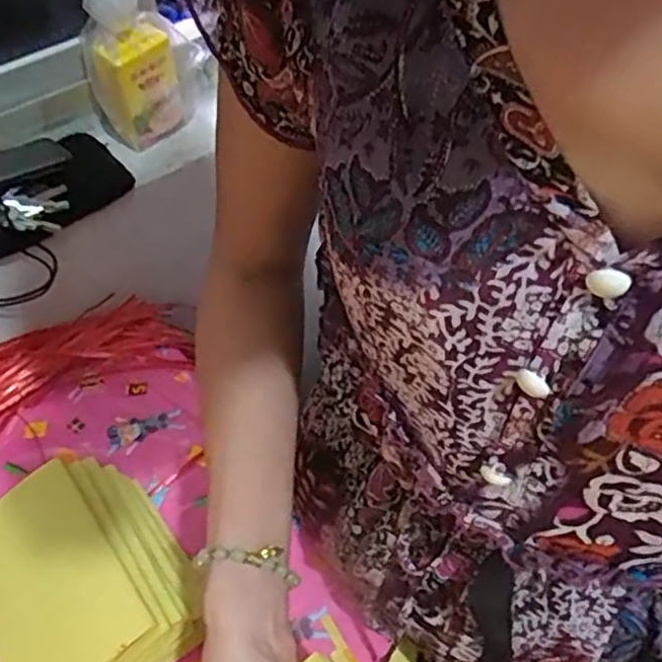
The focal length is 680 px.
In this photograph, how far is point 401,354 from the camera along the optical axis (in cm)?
28.8

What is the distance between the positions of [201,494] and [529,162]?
0.497 m

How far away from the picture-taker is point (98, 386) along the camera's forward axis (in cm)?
70.3

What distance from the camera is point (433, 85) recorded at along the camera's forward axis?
23.1cm

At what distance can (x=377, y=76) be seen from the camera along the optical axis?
23.5cm

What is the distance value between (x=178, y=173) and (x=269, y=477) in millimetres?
410

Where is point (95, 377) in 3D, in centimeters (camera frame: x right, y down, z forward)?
(-24.6, 4.9, 70.6)

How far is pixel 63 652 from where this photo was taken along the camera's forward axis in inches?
17.68

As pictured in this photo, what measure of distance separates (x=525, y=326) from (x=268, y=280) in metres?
0.223

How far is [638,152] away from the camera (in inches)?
7.61

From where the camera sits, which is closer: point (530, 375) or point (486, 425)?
point (530, 375)

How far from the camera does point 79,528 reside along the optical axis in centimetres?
51.2

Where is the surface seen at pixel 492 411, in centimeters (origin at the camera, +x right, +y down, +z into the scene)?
(6.4, 3.2, 27.4)

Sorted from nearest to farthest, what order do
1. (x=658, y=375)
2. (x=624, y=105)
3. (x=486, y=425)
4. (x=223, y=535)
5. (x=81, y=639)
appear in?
(x=624, y=105), (x=658, y=375), (x=486, y=425), (x=223, y=535), (x=81, y=639)

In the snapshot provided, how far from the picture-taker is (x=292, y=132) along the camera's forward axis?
1.112 feet

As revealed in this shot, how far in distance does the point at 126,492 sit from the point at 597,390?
0.443 metres

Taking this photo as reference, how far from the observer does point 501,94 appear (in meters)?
0.216

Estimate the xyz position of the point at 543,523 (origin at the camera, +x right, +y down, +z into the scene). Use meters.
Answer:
(0.090, 0.081, 0.289)

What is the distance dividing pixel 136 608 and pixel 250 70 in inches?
14.39

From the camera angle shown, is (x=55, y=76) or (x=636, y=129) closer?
(x=636, y=129)

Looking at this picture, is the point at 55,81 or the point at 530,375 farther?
the point at 55,81

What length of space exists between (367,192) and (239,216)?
17.9cm

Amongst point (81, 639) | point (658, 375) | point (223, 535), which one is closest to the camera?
point (658, 375)
